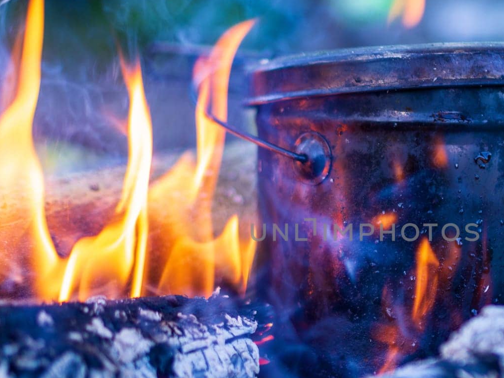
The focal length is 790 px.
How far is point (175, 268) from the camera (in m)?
0.466
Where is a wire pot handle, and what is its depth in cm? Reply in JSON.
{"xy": [301, 154], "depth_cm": 37.8}
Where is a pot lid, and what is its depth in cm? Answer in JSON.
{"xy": [470, 71], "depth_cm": 34.6}
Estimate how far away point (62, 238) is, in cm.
43.0
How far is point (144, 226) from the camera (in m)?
0.444
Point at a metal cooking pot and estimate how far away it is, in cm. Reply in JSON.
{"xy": [462, 167], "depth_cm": 35.4}
